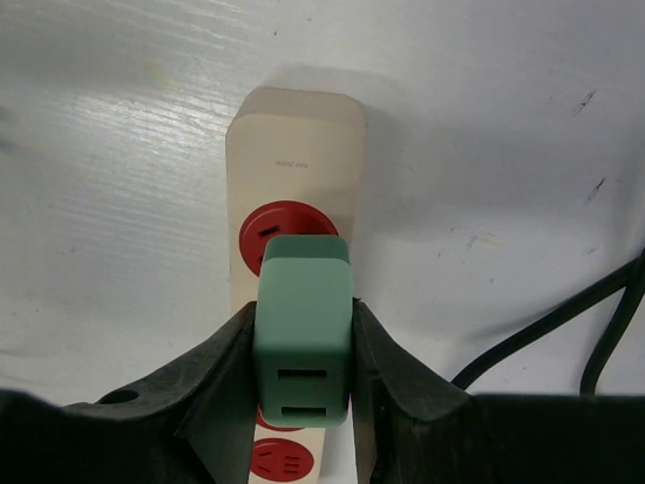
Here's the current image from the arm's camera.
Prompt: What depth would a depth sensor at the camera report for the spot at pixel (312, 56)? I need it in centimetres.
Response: About 16.2 cm

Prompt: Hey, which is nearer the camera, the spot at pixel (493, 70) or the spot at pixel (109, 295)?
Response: The spot at pixel (493, 70)

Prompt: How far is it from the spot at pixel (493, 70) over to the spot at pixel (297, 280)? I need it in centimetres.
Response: About 10.1 cm

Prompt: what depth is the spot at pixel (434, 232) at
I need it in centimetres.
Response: About 19.6 cm

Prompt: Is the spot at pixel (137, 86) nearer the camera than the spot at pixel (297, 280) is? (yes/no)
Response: No

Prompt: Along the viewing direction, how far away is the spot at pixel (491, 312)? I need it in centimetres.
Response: About 21.7 cm

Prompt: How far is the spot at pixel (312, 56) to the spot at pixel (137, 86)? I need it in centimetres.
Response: About 6.5 cm

